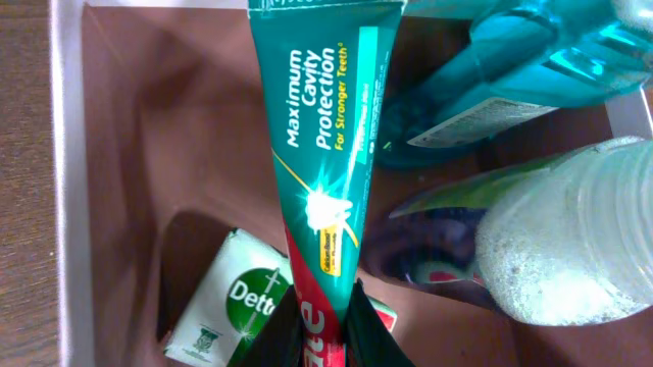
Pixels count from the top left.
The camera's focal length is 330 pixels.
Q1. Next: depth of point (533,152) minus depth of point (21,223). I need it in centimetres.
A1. 2.6 cm

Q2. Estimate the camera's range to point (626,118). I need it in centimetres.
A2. 13.1 cm

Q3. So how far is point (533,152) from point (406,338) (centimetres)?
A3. 12.1 cm

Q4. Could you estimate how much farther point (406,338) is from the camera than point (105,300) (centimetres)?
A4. 9.5 cm

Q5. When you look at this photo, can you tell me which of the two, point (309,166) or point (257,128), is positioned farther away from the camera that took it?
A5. point (257,128)

